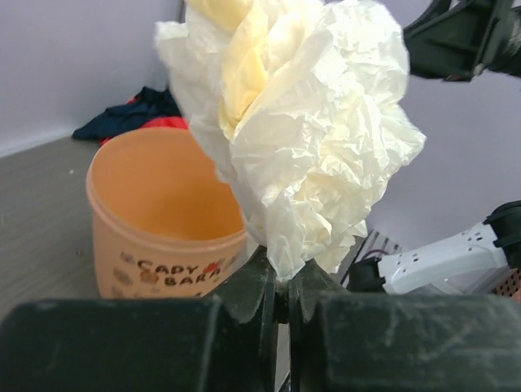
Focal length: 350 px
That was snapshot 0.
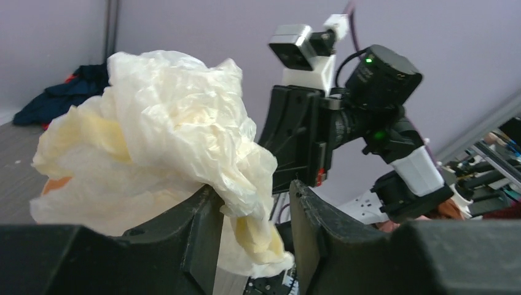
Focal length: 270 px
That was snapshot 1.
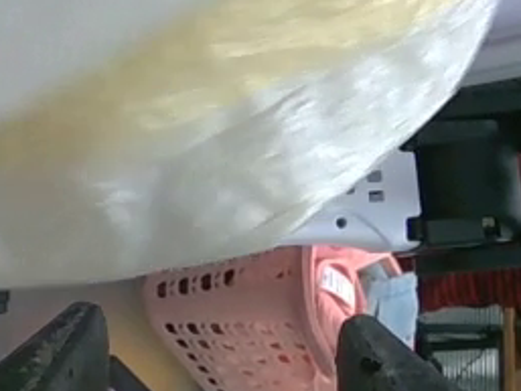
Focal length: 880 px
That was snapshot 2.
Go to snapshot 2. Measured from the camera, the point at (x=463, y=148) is 46.4 cm away.
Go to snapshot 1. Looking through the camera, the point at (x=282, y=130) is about 25.9 cm away.
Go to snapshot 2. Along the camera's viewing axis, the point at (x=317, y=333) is 70.5 cm out.
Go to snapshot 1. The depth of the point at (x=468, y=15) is 55.2 cm.
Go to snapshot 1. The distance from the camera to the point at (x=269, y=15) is 67.0 cm.
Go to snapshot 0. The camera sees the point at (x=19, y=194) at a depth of 69.4 cm.
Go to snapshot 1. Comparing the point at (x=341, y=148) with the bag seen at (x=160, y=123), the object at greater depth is the point at (x=341, y=148).
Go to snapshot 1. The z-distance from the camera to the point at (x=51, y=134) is 14.3 cm.
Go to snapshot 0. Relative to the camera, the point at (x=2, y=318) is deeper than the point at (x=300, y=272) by 43.2 cm.
